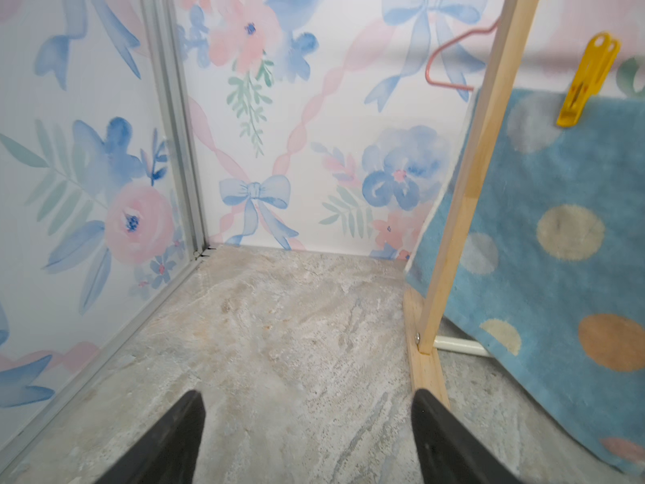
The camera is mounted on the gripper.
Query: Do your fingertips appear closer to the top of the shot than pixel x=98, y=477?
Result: Yes.
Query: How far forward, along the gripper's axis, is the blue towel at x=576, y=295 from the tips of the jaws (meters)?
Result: 0.126 m more.
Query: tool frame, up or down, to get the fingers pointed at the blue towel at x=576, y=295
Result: It's down in the gripper's frame.
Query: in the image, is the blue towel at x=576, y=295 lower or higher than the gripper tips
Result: In the image, the blue towel at x=576, y=295 appears higher than the gripper tips.
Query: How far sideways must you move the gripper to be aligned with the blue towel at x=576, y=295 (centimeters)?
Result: Something like 22.9 cm right.
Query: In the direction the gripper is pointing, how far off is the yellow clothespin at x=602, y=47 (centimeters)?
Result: Still 16.9 cm.
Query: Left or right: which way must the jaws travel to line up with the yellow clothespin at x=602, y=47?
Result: The yellow clothespin at x=602, y=47? right.
